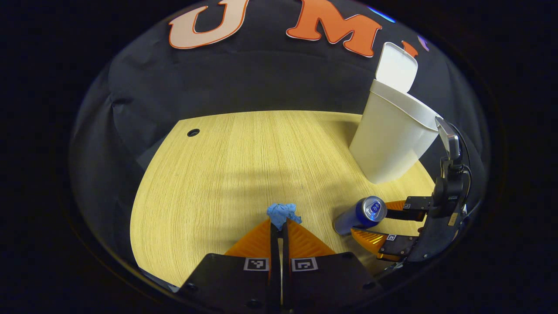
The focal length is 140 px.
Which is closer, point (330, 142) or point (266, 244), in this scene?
point (266, 244)

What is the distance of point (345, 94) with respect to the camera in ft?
1.535

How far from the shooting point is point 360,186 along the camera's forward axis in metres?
0.294

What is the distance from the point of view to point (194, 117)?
1.599ft

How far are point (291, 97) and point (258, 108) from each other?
13.9 centimetres

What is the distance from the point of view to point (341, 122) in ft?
1.623

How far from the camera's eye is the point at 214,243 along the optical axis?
0.638ft

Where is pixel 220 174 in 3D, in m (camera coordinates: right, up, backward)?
(-0.139, -0.037, -0.306)

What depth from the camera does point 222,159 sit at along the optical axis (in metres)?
0.337

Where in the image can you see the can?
(361, 213)

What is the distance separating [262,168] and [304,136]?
0.608 ft

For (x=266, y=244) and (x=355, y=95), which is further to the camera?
(x=355, y=95)

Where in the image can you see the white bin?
(392, 139)

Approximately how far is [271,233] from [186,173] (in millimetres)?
303

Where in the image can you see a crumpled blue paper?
[284,213]

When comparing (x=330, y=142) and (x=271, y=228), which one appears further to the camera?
(x=330, y=142)

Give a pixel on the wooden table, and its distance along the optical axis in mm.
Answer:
(227,175), 305 mm

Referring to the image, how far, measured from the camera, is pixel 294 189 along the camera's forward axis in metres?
0.288

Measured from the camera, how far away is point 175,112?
434 mm

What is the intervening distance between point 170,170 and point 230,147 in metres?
0.196

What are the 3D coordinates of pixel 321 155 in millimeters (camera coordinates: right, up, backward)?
(114, 16, -364)
